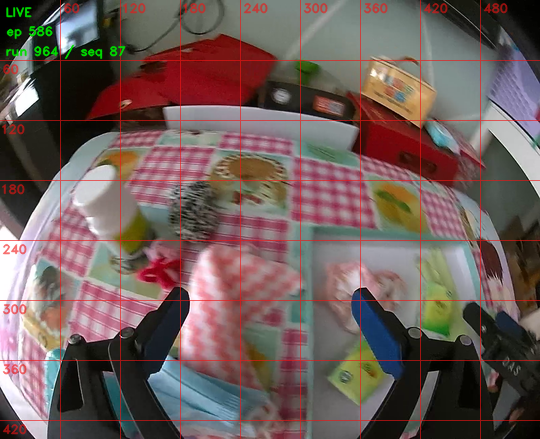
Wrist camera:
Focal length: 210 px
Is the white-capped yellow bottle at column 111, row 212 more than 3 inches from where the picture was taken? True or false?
True.

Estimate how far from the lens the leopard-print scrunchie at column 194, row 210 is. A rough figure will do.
8 inches.

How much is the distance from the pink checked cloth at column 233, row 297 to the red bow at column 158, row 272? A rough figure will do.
3 inches.

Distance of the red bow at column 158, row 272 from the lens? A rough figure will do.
7 inches.

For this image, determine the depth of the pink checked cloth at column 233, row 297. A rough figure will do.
7 inches.

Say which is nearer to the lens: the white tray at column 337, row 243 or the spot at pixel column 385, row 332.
The spot at pixel column 385, row 332.

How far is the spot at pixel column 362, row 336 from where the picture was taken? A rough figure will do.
7 inches.

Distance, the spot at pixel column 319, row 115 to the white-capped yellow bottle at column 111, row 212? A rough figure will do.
15 inches.

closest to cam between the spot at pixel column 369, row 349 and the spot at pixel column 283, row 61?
The spot at pixel column 369, row 349.

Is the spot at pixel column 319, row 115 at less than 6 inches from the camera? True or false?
False.

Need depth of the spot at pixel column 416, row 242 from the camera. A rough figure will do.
9 inches.

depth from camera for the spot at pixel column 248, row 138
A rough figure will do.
13 inches.

